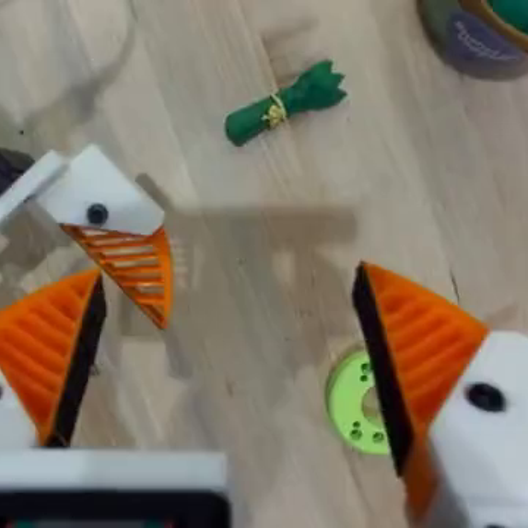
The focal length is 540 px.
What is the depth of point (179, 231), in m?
0.448
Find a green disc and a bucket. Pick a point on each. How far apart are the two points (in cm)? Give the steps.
Green disc: at (363, 431), depth ~ 44.8 cm
Bucket: at (490, 50), depth ~ 38.5 cm
Gap across the image ~ 30.4 cm
Depth gap = 44.8 - 38.5 = 6.3 cm
Distance = sqrt(gap across the image**2 + depth gap**2) = sqrt(30.4**2 + 6.3**2) = 31.0 cm
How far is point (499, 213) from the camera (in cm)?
45.5
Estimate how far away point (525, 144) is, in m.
0.451
